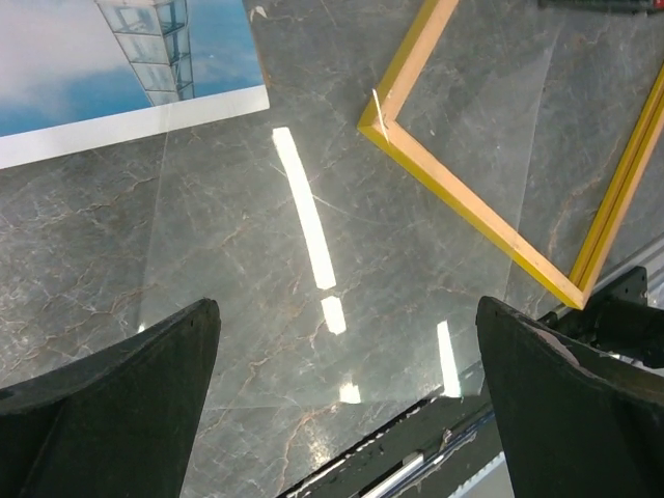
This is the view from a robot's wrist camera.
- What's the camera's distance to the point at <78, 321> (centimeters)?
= 25.8
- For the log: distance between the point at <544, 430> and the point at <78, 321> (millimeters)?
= 250
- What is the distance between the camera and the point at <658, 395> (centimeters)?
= 6.7
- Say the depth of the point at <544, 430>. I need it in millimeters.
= 95
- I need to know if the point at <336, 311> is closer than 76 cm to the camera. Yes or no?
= yes
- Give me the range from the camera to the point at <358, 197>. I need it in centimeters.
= 33.6
